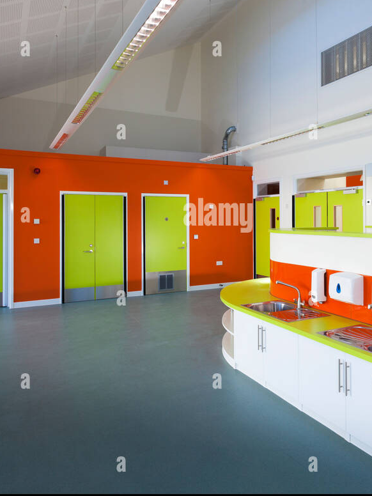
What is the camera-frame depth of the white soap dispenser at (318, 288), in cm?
384.0
